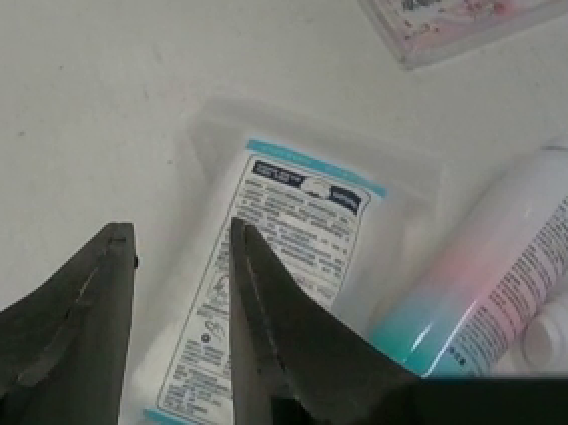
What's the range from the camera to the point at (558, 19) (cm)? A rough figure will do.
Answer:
43 cm
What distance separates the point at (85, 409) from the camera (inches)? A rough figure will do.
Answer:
4 in
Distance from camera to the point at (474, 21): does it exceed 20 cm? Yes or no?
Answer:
yes
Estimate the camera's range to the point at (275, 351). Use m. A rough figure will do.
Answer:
0.09 m
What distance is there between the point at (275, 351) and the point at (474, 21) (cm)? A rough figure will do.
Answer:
37 cm
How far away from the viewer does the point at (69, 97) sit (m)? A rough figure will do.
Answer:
0.38 m
